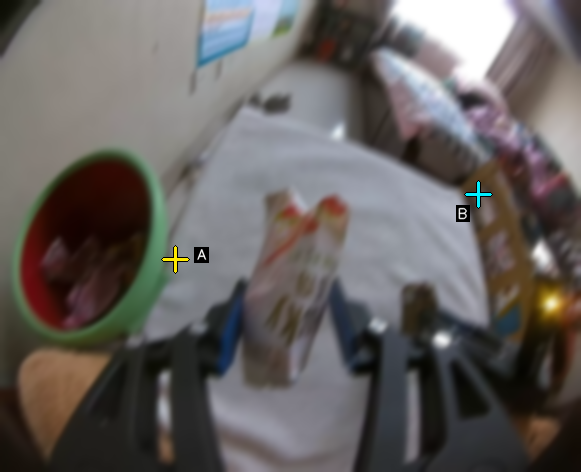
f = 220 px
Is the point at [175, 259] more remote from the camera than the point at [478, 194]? no
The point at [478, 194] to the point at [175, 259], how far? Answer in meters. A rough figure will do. 0.84 m
